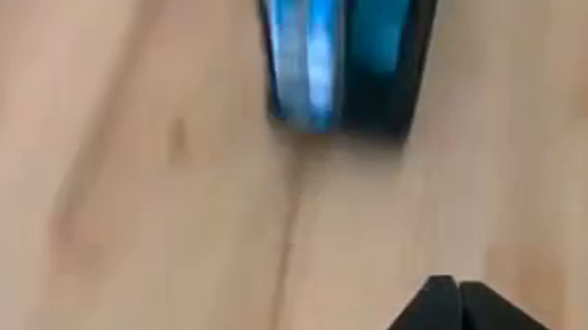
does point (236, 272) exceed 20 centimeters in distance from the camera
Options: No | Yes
Yes

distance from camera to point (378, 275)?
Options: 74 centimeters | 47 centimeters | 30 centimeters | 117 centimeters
30 centimeters

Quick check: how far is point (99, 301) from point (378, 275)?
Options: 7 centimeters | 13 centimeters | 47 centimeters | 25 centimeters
13 centimeters

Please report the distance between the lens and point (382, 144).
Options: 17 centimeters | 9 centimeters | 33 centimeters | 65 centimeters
33 centimeters

